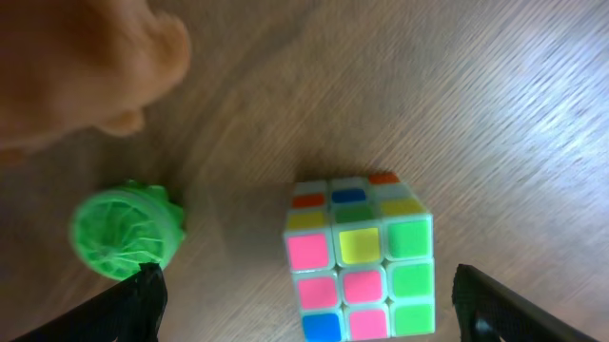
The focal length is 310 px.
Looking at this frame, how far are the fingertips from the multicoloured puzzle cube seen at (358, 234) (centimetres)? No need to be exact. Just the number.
3
